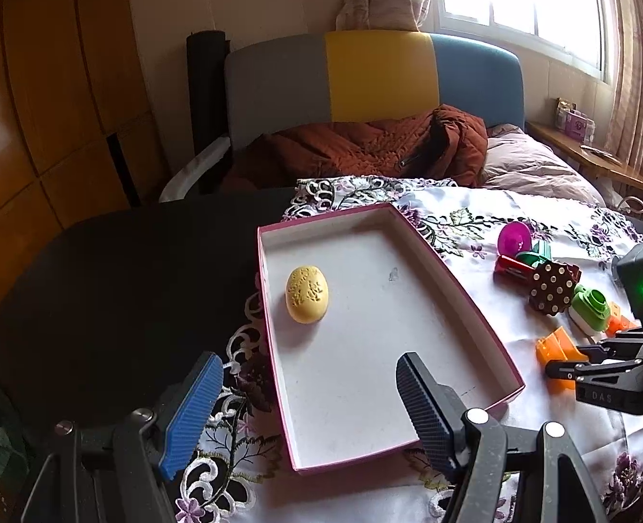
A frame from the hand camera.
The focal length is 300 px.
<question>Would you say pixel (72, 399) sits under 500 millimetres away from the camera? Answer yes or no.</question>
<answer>Yes.</answer>
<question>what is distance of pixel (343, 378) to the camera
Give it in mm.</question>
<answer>It's about 240 millimetres away.</answer>
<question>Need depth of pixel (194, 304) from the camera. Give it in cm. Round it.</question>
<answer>Its depth is about 33 centimetres.</answer>
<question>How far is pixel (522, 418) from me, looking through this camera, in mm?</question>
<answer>184 millimetres, roughly.</answer>
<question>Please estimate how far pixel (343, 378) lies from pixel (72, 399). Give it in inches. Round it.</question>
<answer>That's roughly 12 inches.</answer>
